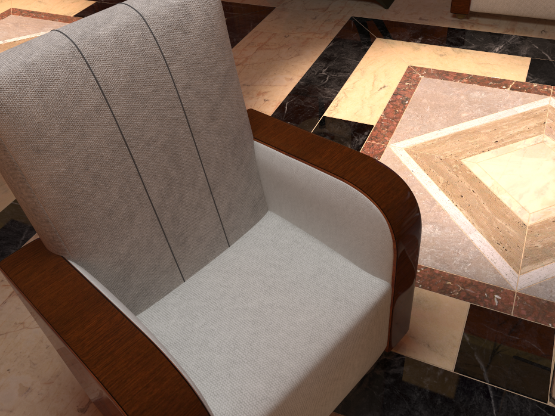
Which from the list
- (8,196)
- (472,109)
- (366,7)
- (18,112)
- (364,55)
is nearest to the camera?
(18,112)

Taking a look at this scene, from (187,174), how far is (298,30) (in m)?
2.12

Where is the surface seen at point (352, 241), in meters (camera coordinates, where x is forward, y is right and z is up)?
(1.25, 0.18, -0.08)

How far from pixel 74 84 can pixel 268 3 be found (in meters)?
2.65

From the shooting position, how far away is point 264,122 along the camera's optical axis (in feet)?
4.55

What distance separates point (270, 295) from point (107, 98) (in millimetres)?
553

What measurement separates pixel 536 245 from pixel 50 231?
4.85 feet

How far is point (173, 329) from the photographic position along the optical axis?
1.18 m

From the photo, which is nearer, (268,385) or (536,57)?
(268,385)

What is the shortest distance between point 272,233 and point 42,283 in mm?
559

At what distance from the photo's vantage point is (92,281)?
41.3 inches

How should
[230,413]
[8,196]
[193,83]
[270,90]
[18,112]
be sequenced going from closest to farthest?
[18,112], [230,413], [193,83], [8,196], [270,90]

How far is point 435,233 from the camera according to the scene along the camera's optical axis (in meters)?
1.82

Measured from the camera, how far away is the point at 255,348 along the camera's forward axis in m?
1.13

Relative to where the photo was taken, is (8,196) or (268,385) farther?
(8,196)

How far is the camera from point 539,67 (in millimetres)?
2526

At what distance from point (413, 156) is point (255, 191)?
3.21ft

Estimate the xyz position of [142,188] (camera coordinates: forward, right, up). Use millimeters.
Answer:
(1110, -282, 41)

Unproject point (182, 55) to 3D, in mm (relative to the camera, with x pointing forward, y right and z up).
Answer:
(1080, -194, 314)

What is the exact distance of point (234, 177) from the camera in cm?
129

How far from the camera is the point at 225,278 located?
127 centimetres

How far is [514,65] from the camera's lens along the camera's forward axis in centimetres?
256
